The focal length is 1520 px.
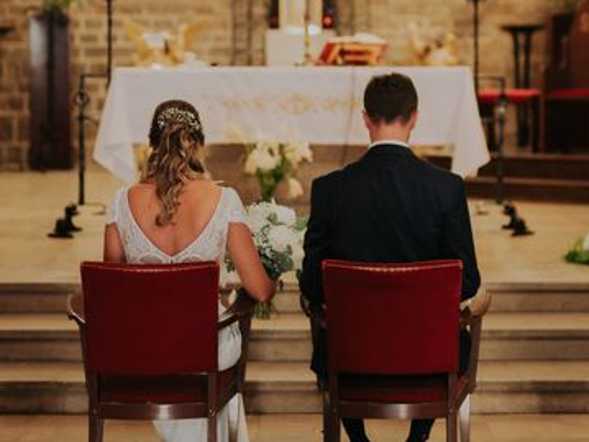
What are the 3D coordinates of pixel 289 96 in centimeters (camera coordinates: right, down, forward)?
(-3, -71, 863)

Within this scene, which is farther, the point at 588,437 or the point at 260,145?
the point at 260,145

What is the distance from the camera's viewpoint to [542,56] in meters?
15.2

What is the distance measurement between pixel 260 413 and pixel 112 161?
2.66 m

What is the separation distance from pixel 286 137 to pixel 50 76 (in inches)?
269

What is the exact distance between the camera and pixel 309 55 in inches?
366

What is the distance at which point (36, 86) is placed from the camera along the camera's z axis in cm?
1464

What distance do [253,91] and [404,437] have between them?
3.29 m

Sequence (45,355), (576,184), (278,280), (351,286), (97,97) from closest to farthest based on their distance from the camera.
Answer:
1. (351,286)
2. (278,280)
3. (45,355)
4. (576,184)
5. (97,97)

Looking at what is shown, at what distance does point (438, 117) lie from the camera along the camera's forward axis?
340 inches

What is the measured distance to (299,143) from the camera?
7995 millimetres

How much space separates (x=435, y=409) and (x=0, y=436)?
2.12m

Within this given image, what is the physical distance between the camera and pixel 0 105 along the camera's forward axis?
15373mm

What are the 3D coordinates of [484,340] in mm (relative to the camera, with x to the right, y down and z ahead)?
(829, 522, 6631)

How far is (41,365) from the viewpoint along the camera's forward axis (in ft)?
21.7

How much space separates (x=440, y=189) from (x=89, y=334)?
1.14 m

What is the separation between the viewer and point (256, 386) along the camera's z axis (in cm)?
630

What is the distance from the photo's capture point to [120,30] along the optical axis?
15.4 m

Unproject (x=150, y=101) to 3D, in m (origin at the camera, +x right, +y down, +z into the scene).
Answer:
(-0.82, -0.68, 8.68)

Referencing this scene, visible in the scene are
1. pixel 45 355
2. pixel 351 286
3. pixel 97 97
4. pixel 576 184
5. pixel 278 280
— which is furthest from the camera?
pixel 97 97

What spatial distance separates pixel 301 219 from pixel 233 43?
32.4 feet

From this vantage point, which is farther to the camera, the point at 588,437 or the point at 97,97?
the point at 97,97
